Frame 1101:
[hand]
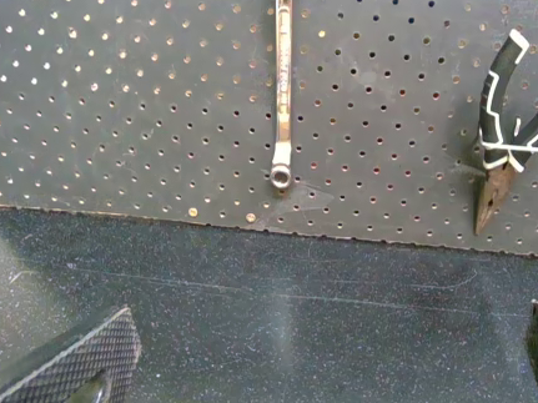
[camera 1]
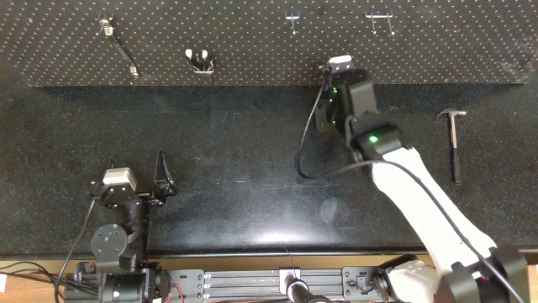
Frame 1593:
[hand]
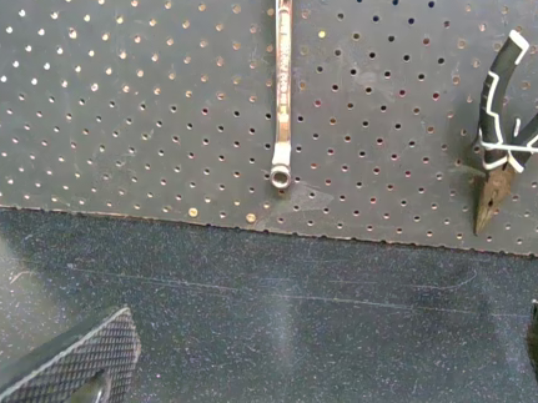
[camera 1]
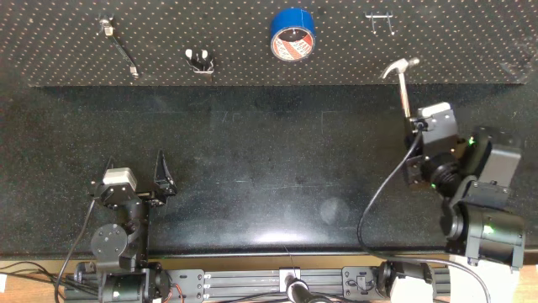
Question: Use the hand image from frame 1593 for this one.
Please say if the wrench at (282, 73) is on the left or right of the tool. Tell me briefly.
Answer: Left, judging by the image.

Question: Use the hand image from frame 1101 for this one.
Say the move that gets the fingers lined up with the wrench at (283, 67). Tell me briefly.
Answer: Move the gripper 4.4 cm to the left and 1.4 cm up.

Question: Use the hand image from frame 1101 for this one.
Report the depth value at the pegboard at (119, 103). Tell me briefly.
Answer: It's about 33.1 cm away.

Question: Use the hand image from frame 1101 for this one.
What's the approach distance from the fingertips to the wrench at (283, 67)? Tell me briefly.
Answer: Looks like 23.7 cm.

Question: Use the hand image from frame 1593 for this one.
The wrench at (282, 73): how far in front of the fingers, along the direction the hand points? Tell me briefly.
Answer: About 23.7 cm, forward only.

